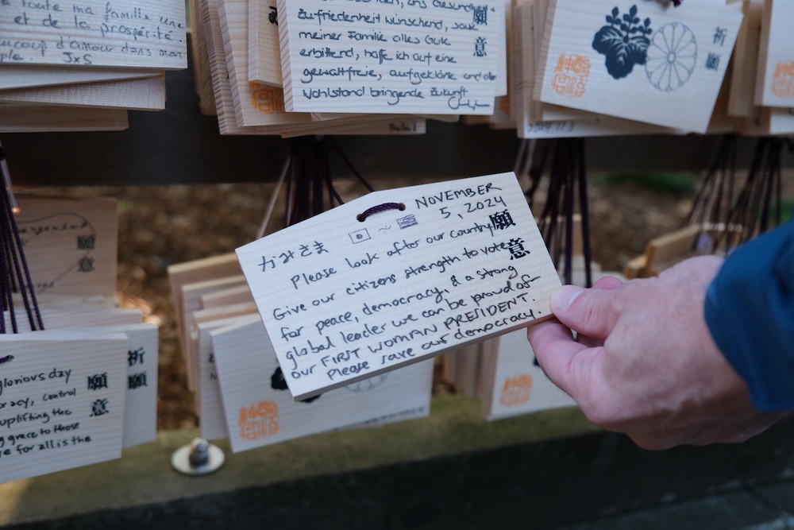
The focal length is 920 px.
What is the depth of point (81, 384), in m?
0.49
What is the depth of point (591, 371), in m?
0.42
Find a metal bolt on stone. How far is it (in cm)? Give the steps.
Location: (198, 458)
Opposite edges: (171, 460), (225, 455)
Apparent span = √((225 − 171)² + (460 − 455)²) = 54 px
Actual span ≈ 3.8 cm
Depth = focal length × actual span / apparent span = 920 × 3.8 / 54 = 64.7 cm
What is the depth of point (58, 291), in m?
0.54
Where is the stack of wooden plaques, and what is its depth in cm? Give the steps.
Location: (259, 375)
Opposite edges: (178, 320), (423, 415)
Apparent span = √((423 − 178)² + (415 − 320)²) = 263 px
Actual span ≈ 15.5 cm
Depth = focal length × actual span / apparent span = 920 × 15.5 / 263 = 54.2 cm
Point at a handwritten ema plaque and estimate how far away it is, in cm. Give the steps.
Location: (398, 280)
Opposite edges: (263, 318), (541, 239)
Apparent span = √((541 − 263)² + (318 − 239)²) = 289 px
Actual span ≈ 13.8 cm
Depth = focal length × actual span / apparent span = 920 × 13.8 / 289 = 43.9 cm
